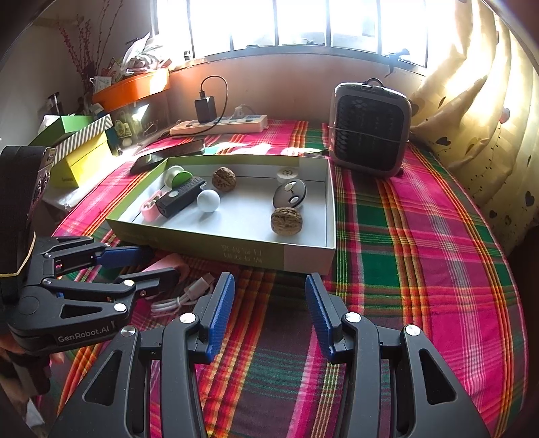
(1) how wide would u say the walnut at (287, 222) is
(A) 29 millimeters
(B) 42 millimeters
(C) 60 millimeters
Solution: A
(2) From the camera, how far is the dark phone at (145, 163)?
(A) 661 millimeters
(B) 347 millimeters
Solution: B
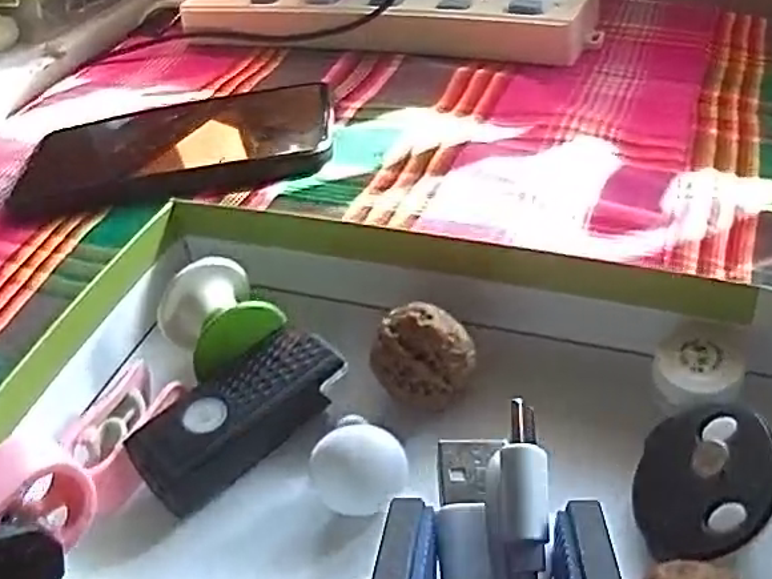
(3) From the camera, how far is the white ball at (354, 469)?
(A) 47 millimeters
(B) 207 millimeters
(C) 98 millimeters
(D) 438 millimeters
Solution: B
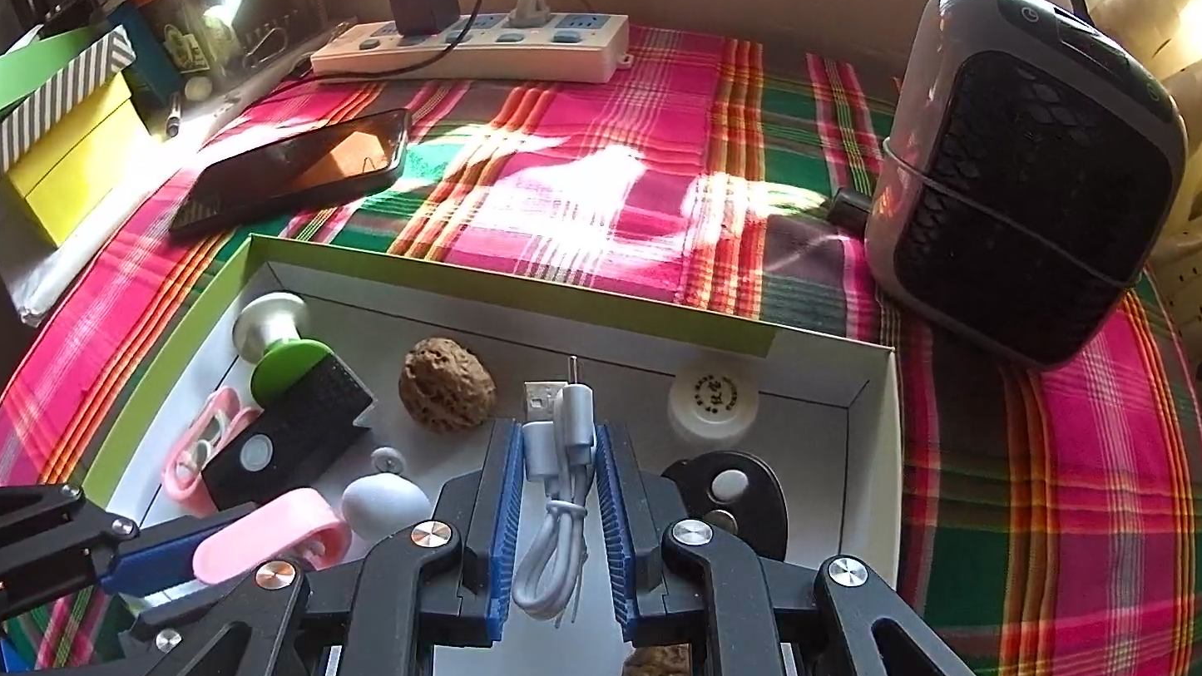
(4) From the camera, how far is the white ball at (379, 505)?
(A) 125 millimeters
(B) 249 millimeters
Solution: A
